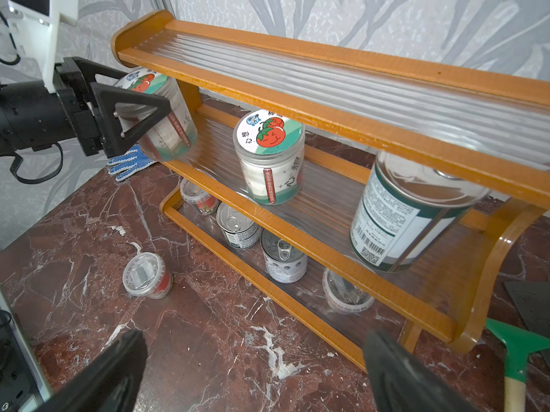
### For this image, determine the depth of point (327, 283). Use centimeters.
32.8

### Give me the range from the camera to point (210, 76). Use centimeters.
24.1

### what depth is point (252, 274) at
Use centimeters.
40.4

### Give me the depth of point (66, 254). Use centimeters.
47.3

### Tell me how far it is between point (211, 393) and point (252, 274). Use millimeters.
172

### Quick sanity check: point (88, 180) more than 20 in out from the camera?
yep

